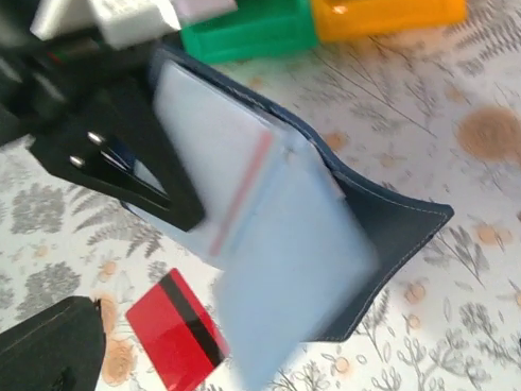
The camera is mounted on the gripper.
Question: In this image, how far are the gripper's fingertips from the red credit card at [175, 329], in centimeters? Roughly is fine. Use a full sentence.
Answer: Measured from the fingertips, the red credit card at [175, 329] is 28 centimeters away.

